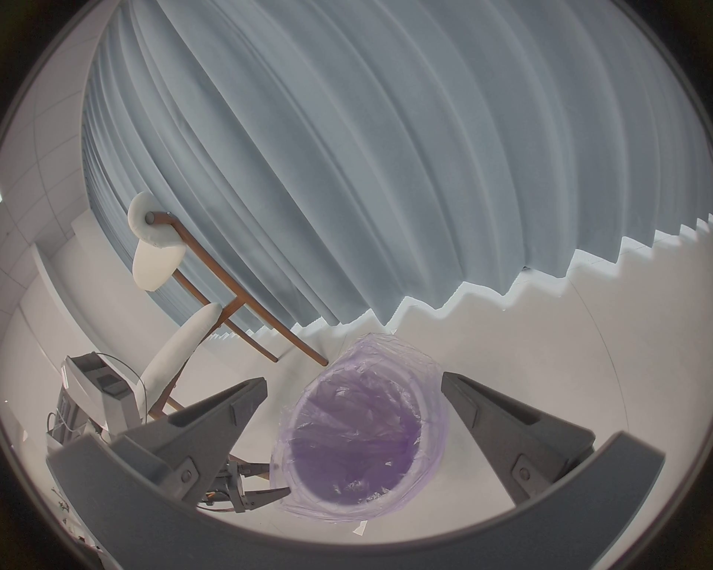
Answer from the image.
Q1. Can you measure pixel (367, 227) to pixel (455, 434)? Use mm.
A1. 563 millimeters

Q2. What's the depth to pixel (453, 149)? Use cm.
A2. 30.5 centimeters

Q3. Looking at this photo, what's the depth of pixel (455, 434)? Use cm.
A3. 31.1 centimeters

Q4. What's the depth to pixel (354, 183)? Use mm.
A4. 452 millimeters

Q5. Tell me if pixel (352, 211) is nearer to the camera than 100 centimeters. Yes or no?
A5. Yes

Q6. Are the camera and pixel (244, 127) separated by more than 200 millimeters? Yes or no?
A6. Yes

